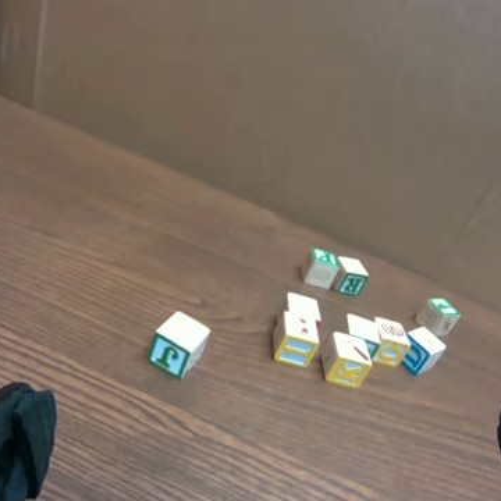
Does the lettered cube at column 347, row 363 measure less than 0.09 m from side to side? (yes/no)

yes

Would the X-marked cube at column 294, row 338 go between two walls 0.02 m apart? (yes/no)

no

